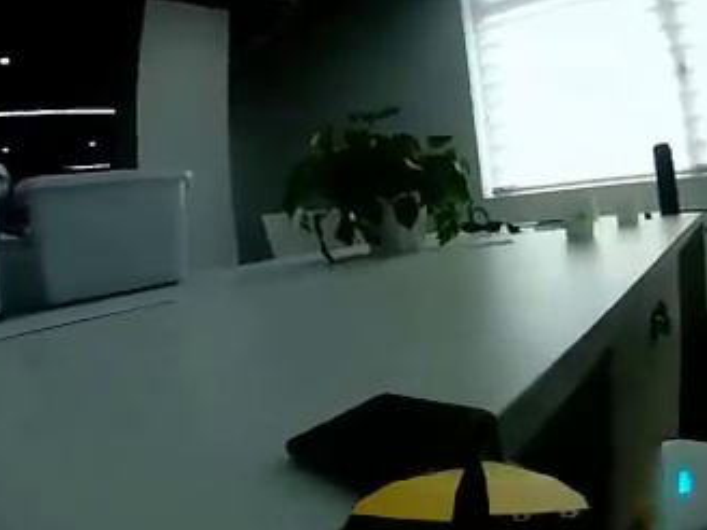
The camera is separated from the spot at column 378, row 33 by 115 inches.
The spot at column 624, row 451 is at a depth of 11 inches.
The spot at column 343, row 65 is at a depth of 125 inches.
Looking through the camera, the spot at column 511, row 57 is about 89 inches away.
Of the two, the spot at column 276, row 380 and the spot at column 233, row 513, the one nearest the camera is the spot at column 233, row 513.
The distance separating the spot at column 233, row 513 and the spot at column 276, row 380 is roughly 5 inches.
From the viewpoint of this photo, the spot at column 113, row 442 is 7 inches away.
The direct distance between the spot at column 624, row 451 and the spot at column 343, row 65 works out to 131 inches.
